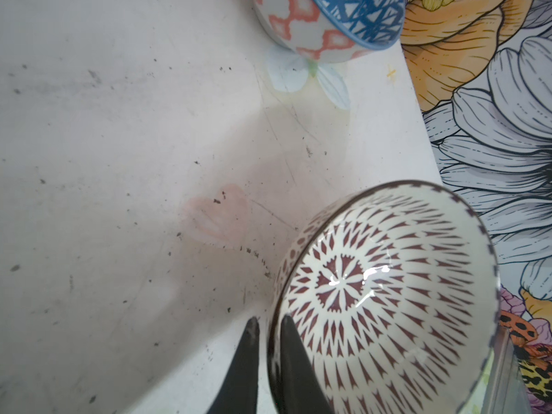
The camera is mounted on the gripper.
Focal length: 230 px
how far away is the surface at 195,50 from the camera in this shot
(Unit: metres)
About 0.126 m
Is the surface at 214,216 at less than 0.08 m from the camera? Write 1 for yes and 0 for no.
0
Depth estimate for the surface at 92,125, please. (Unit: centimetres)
About 9.6 cm
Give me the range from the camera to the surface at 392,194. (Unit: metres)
About 0.108 m
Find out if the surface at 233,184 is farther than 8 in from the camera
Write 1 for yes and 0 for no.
0
